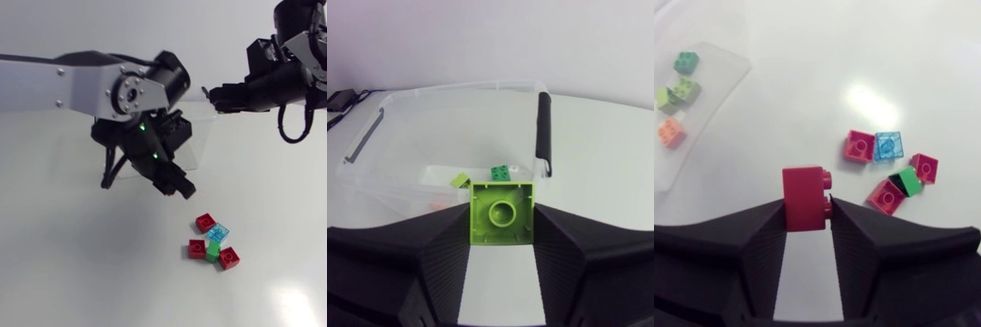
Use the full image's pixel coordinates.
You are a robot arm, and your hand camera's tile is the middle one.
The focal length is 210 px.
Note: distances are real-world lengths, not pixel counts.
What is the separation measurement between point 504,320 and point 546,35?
57.0 cm

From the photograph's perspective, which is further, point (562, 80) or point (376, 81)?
point (376, 81)

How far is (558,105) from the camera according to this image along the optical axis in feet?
1.63

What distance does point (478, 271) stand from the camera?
0.29 m

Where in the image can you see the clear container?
[450,101]

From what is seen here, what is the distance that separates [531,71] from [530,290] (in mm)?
503

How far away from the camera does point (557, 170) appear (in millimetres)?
377

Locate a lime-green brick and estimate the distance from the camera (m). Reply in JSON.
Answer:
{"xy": [502, 213], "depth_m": 0.102}

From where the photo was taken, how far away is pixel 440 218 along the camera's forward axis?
0.07m

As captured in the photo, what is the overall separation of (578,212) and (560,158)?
0.391 feet

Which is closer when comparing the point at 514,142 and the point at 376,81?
the point at 514,142

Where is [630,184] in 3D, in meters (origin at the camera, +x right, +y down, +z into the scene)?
(0.261, 0.042, 0.321)

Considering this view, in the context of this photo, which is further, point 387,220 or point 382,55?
point 382,55

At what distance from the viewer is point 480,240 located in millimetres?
99

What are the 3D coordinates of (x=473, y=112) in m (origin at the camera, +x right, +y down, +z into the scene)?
(-0.027, -0.081, 0.321)

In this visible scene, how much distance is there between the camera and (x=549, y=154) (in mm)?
183

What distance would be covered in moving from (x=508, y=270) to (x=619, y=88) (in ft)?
1.64

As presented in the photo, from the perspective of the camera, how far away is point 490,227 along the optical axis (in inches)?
4.00

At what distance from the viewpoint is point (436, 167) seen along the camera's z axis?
17.38 inches
